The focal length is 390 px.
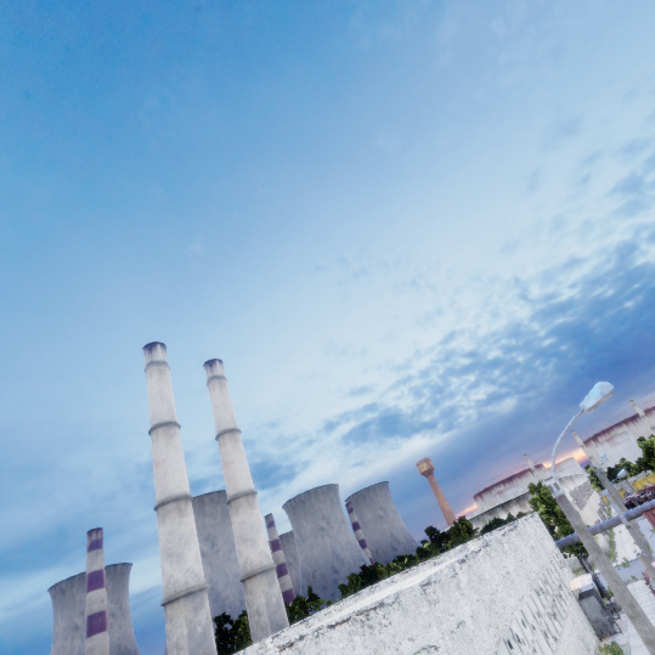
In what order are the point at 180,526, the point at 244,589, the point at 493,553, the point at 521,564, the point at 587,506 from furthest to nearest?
the point at 587,506 → the point at 244,589 → the point at 180,526 → the point at 521,564 → the point at 493,553

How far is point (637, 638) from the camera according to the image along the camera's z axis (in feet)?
74.5

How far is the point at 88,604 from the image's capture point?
3153 inches

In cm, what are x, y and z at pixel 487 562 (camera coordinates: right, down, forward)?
(750, 1104, 1770)

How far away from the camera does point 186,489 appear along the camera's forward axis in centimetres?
3056

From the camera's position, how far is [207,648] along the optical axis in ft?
81.1

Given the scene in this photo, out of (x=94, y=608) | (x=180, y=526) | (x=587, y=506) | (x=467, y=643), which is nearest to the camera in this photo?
(x=467, y=643)

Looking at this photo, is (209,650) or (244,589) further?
(244,589)

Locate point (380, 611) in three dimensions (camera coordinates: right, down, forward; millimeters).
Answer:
(1789, 9416, 12655)

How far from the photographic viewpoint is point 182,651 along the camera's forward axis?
24225mm

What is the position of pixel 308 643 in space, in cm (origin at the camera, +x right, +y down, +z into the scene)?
(-64, 1125, 1376)

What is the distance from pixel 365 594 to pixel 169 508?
2170 cm

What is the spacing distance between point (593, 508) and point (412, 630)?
73527mm

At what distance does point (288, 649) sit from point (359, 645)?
3.02m

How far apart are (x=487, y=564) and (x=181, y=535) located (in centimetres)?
2093

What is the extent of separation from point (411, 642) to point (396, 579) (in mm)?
29659

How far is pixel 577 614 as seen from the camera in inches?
955

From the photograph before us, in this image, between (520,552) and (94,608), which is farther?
(94,608)

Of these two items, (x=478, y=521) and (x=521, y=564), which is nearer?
(x=521, y=564)

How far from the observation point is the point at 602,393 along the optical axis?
8878 mm

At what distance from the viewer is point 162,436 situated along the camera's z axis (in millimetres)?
32223

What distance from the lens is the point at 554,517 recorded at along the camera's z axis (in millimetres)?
36984

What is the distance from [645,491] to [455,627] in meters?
82.4
